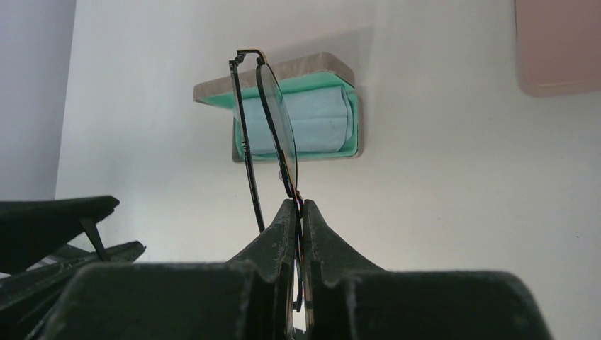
| camera-to-point at 378,258 distance (cm) | 29.3 |
| point-to-point distance the point at 141,163–the point at 106,183 (cm) | 10.2 |
| distance between the point at 186,112 and the point at 378,258 (cm) | 33.0 |
| larger camera distance the point at 585,144 or the point at 217,199 | point at 217,199 |
| the point at 543,13 depth estimate (cm) | 24.1 |
